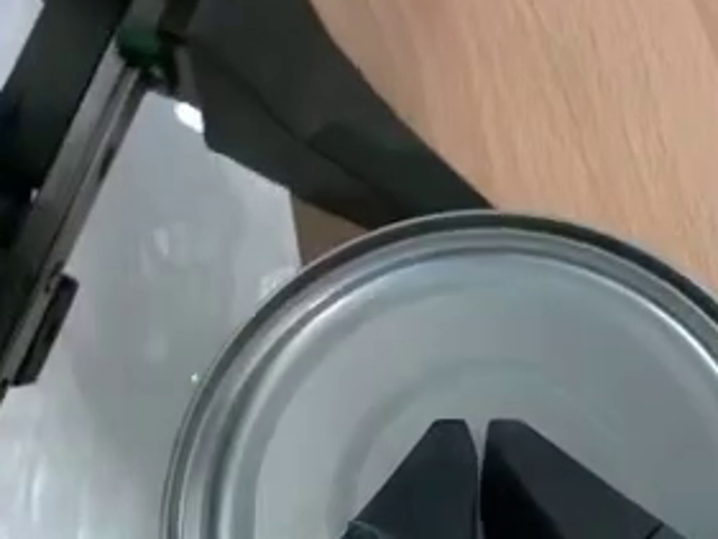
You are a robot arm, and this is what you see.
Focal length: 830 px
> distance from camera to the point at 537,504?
8.0 cm
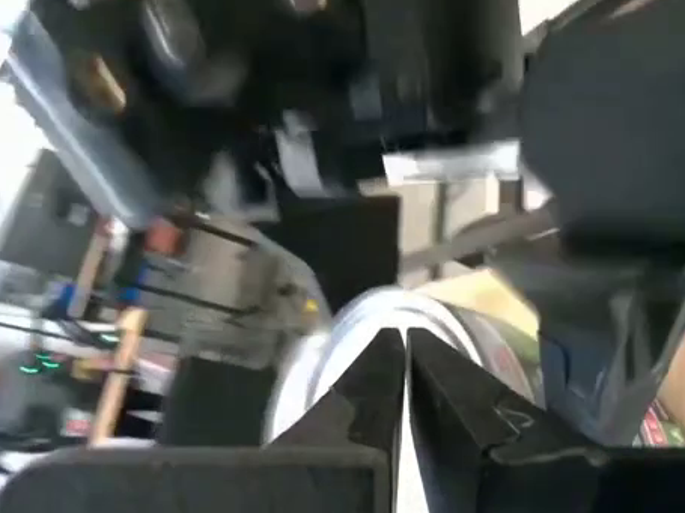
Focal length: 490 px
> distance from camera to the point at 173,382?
244.2 cm
